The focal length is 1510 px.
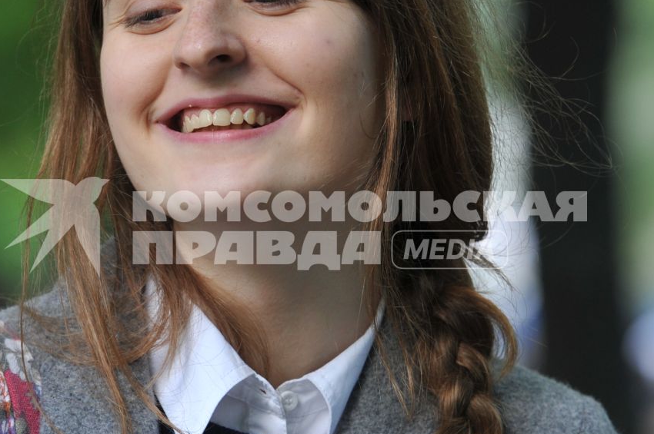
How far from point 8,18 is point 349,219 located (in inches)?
330

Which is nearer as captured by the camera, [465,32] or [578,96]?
[465,32]

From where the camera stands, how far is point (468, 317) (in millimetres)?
2601

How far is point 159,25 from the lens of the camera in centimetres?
233

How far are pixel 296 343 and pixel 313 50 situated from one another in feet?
1.59

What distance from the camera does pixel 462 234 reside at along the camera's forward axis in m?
2.71

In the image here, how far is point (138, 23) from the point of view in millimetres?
2358

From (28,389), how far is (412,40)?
837 mm

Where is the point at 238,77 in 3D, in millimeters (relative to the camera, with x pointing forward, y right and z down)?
(2271, -132, -209)

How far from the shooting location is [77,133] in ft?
8.67

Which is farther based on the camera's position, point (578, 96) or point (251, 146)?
point (578, 96)

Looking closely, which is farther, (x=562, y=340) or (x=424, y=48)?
(x=562, y=340)

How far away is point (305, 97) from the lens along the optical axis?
2.31 meters

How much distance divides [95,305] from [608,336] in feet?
14.8

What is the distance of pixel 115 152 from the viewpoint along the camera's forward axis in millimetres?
2638

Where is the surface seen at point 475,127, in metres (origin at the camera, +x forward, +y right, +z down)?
(2.67, 0.26, -0.16)

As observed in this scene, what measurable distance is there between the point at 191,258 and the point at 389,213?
34cm

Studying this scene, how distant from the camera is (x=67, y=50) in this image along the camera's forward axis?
2.62 m

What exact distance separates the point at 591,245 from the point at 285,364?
14.0ft

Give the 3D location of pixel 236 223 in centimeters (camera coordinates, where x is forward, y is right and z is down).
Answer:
(234, -14, 1)

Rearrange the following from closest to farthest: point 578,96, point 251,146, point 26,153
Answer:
point 251,146
point 26,153
point 578,96

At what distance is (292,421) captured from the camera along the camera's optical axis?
241 cm

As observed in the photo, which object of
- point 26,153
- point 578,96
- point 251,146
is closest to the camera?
point 251,146
